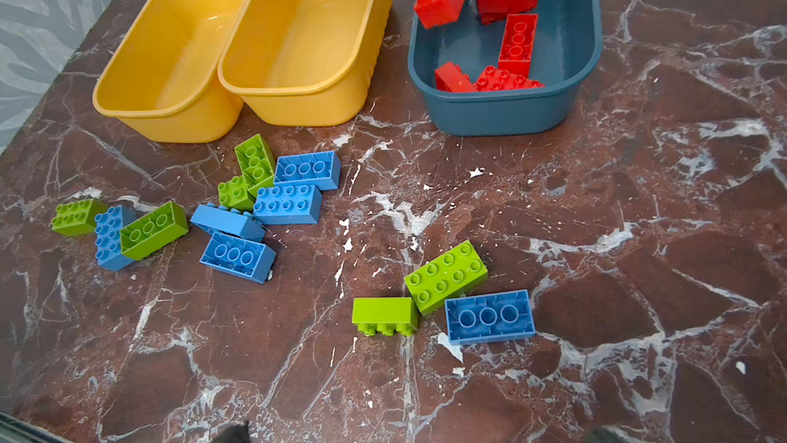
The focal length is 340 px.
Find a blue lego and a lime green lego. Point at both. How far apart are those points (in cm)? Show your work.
Blue lego: pixel (491, 317), depth ≈ 26.6 cm
Lime green lego: pixel (455, 271), depth ≈ 27.7 cm
Difference in the image plane ≈ 4.3 cm
Depth difference = 27.7 - 26.6 = 1.1 cm
Straight-line distance = √(difference in the image plane² + depth difference²) = √(4.3² + 1.1²) = 4.4 cm
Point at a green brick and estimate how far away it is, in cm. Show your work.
Position in the image: (155, 229)
Edge pixels: (121, 249), (184, 213)
Size in the image = √((184 - 121)² + (249 - 213)²) = 73 px
Real size ≈ 7.4 cm
Depth = focal length · real size / size in the image = 340 · 7.4 / 73 = 34.5 cm
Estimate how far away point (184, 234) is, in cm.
37.7
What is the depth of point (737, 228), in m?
0.27
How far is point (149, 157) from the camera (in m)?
0.44
